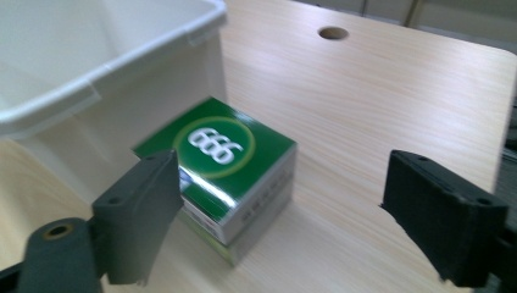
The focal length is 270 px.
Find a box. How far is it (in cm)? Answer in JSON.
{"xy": [235, 155], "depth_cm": 17.1}
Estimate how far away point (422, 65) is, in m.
0.365
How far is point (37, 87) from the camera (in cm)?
31.1
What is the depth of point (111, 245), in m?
0.066
